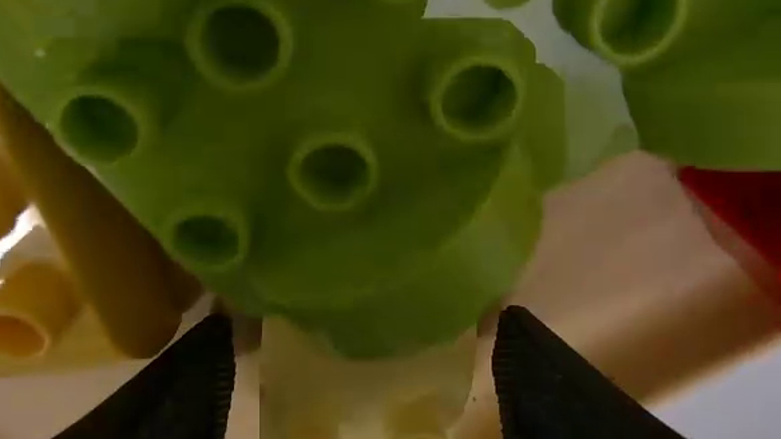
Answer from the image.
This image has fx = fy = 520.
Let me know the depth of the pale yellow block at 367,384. Along the camera's viewing axis, the pale yellow block at 367,384 is 3.4 inches out.
